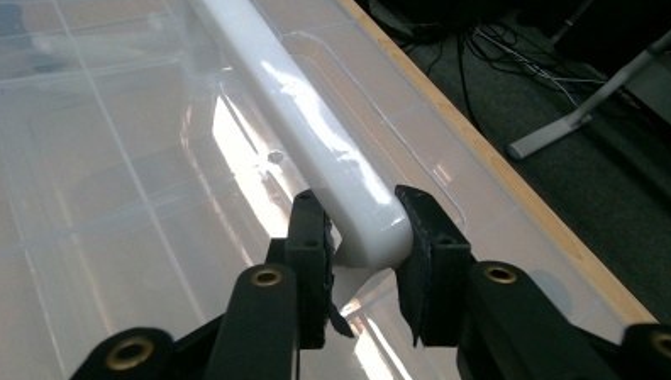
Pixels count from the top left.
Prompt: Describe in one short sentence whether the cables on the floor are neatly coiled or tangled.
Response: The cables on the floor are loosely tangled.

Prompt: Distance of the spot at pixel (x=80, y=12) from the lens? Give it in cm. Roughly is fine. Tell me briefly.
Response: Estimated at 38 centimetres.

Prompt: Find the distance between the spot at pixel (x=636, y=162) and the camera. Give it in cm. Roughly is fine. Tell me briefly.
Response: That's 151 centimetres.

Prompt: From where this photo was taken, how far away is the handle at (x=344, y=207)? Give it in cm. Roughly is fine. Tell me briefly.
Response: About 9 centimetres.

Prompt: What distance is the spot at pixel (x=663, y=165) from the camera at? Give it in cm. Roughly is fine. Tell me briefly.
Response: About 154 centimetres from the camera.

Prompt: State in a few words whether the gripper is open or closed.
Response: Partly open, around a white bar

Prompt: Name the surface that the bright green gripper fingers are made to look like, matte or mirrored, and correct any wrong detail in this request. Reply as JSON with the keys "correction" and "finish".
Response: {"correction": "The gripper fingers are black, not bright green.", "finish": "matte"}

